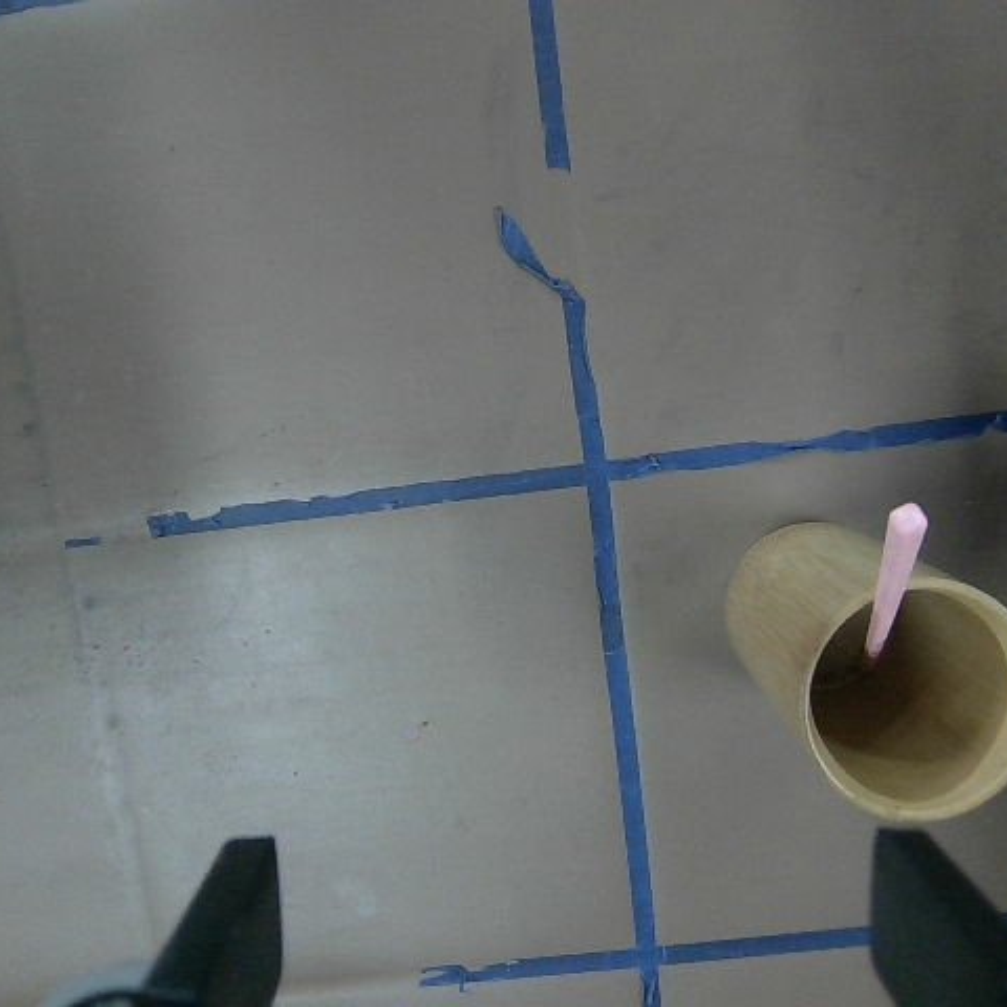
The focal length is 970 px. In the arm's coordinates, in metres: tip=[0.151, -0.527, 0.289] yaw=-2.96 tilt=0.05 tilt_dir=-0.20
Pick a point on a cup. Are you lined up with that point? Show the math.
Cup: at (919, 733)
Going straight down, the gripper lands at: (556, 583)
Gap right in the picture ≈ 0.137 m
Gap up in the picture ≈ -0.046 m
Picture right, in the arm's axes = (cos(yaw), sin(yaw)) = (cos(-2.96), sin(-2.96)) = (-0.984, -0.181)
Picture up, in the arm's axes = (-sin(yaw), cos(yaw)) = (0.181, -0.984)
Move = gap right × picture right + gap up × picture up = 0.137 × (-0.984, -0.181) + (-0.046) × (0.181, -0.984) = (-0.143, 0.020) m
Target = tip + move = (0.151, -0.527) + (-0.143, 0.020) = (0.008, -0.507) m
Distance to move = √((-0.143)² + 0.020²) = 0.144 m
Lined up (within 0.02 m)? 0.144 ≥ 0.02, so no
